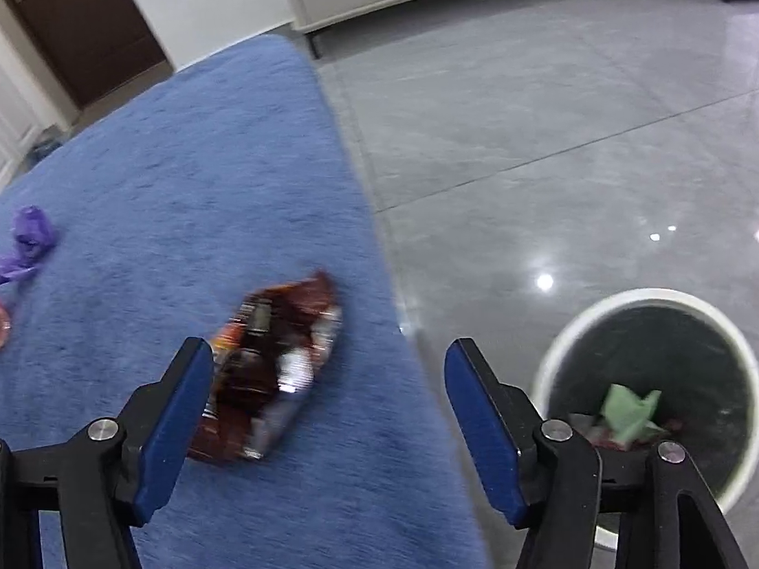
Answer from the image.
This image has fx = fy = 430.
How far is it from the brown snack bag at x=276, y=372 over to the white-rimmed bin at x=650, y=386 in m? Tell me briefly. Just about 0.470 m.
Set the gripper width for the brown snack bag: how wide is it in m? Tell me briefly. roughly 0.043 m
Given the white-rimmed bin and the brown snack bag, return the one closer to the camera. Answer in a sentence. That's the brown snack bag.
